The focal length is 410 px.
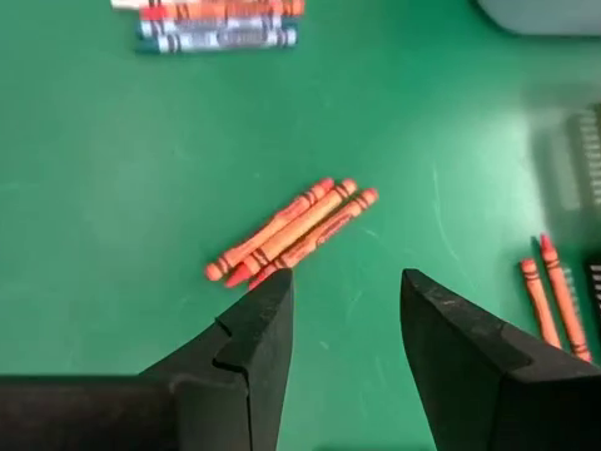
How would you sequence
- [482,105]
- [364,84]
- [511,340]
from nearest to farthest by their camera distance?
1. [511,340]
2. [364,84]
3. [482,105]

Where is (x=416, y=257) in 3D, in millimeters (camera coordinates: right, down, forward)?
(72, 20, 251)

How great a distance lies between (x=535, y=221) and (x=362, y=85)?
0.155 meters

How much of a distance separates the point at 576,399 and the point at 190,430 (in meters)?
0.042

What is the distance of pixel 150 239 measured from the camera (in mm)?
211

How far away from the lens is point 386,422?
0.767ft

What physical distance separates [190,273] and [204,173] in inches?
2.12

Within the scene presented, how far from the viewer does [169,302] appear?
0.210 m

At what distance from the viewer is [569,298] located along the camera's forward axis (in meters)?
0.274

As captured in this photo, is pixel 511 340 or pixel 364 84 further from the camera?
pixel 364 84

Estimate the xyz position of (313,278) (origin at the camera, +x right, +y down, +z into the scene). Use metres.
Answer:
(0.008, 0.030, 0.231)

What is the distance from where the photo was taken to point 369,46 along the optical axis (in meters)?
0.259

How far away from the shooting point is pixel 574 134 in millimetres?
299

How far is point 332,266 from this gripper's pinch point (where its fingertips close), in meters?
0.127

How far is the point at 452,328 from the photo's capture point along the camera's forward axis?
2.92 inches

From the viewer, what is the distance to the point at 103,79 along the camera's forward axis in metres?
0.213

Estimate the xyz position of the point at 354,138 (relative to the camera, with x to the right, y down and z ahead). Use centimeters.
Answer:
(3.4, -5.4, 24.9)

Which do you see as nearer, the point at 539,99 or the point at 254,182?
the point at 254,182

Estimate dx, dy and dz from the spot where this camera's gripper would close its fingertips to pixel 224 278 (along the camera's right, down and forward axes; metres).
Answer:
(-0.055, 0.011, 0.109)

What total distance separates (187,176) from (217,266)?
0.051 m

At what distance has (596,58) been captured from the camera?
0.315 m

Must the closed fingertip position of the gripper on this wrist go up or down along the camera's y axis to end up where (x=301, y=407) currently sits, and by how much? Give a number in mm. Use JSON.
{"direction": "down", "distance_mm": 81}

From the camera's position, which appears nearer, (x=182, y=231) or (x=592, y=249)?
(x=182, y=231)

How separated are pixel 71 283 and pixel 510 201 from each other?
0.270 meters

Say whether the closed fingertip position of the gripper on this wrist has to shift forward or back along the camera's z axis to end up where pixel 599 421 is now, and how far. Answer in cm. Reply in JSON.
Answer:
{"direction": "back", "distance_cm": 6.7}

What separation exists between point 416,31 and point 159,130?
0.181 m

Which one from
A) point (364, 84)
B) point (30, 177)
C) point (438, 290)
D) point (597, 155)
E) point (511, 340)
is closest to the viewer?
point (511, 340)
